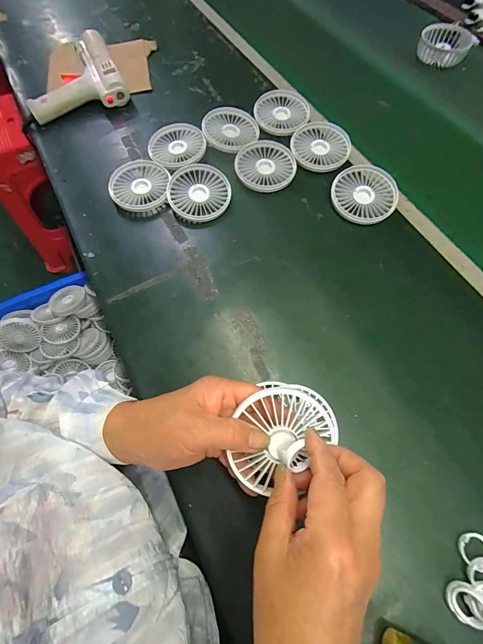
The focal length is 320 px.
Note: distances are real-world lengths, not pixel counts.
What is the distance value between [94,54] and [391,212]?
573mm

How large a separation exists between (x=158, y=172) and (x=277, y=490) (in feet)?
1.49

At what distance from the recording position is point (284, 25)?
0.58 meters

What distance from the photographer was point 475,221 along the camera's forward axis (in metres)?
0.45

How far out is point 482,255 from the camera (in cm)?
42.7

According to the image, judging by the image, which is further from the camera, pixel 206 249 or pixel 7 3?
pixel 7 3

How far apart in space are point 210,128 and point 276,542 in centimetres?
54.7

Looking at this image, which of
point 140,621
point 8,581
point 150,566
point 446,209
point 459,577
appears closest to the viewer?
point 8,581

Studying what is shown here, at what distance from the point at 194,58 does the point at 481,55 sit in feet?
1.71

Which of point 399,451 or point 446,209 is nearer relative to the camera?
point 399,451

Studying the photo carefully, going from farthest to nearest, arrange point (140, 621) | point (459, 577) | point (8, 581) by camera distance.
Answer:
point (459, 577) → point (140, 621) → point (8, 581)

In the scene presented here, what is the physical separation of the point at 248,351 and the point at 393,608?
26.3 cm

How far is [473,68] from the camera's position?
574mm

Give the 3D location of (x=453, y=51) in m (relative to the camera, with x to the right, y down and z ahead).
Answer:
(0.382, -0.487, 0.573)

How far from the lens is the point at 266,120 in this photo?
51.7cm

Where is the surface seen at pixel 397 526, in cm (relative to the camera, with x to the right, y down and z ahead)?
(14.4, 18.9, 29.4)

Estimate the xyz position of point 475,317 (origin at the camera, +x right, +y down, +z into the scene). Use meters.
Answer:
(0.272, -0.006, 0.370)

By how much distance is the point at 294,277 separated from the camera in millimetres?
404

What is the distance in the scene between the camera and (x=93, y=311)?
814mm

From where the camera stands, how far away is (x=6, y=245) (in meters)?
1.34

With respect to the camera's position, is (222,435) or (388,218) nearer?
(222,435)

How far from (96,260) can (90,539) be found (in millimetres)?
323

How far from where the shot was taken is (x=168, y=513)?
1.193 ft
